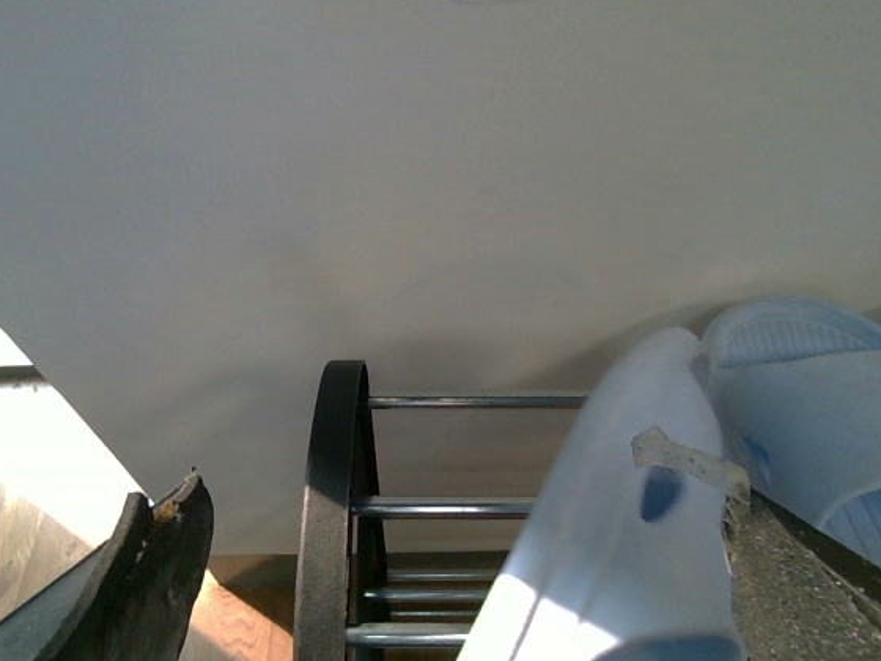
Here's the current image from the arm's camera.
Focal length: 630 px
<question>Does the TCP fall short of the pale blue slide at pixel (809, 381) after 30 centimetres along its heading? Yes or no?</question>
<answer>No</answer>
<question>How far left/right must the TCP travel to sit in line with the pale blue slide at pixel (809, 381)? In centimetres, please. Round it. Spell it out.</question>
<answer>Seventeen centimetres right</answer>
